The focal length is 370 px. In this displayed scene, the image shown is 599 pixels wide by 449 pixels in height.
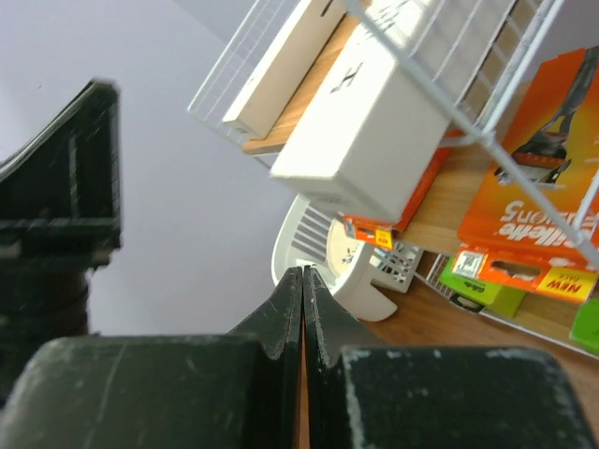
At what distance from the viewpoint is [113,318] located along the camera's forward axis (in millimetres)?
758

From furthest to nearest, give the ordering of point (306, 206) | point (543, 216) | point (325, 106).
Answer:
point (306, 206) → point (543, 216) → point (325, 106)

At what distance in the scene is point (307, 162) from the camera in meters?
0.136

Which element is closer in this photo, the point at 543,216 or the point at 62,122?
the point at 62,122

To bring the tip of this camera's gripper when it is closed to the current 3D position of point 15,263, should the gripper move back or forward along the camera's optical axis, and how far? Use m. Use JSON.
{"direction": "forward", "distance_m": 0.045}

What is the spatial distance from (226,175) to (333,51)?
54.8cm

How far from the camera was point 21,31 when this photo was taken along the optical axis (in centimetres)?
62.7

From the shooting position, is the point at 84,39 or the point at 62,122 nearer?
the point at 62,122

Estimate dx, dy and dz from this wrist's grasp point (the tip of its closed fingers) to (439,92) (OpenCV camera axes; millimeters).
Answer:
(47, -65, -25)

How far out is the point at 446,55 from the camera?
127 mm

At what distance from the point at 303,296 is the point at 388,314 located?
1.948ft

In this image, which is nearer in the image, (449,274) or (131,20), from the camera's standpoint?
(449,274)

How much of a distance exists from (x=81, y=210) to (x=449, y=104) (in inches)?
8.08

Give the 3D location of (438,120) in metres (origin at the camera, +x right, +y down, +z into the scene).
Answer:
(0.047, -0.039, 0.131)

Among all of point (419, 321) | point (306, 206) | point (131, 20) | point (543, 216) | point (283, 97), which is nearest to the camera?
point (543, 216)

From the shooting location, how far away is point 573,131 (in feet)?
0.834

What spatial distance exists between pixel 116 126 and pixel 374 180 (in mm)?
166

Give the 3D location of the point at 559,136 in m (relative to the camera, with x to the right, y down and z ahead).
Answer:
(0.181, -0.068, 0.262)

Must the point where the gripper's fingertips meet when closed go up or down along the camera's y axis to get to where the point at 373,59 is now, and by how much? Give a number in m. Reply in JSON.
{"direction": "up", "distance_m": 0.080}

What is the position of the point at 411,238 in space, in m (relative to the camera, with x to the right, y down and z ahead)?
(0.104, 0.008, 0.366)

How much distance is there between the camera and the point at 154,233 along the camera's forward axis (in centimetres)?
76.9

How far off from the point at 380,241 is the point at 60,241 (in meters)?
0.287

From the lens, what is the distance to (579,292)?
0.207 meters

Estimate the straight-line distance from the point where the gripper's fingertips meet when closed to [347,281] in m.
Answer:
0.434

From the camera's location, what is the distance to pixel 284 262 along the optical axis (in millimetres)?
815

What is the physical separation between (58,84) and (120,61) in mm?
117

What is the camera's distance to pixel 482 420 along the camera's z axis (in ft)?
0.096
